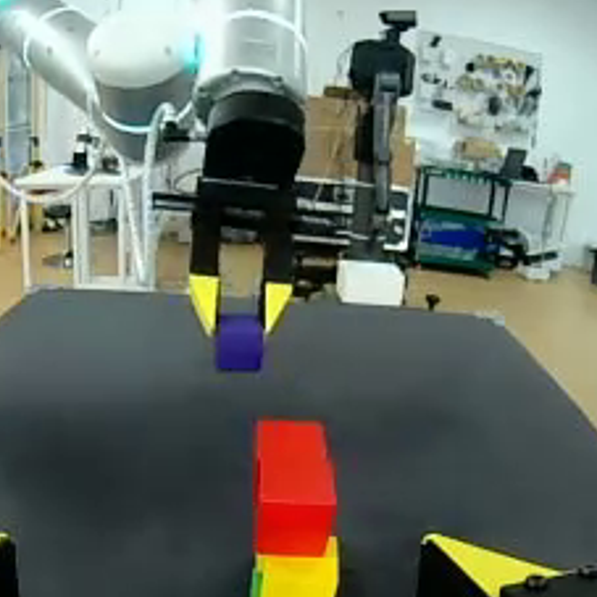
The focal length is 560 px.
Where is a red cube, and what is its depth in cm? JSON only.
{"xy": [293, 466], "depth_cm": 22.9}
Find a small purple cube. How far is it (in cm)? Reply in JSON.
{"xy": [240, 330], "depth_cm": 36.9}
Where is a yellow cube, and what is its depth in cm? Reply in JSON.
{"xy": [301, 585], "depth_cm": 20.8}
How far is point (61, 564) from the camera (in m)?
0.31
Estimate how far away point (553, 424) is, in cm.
49.0
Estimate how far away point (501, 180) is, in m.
3.90
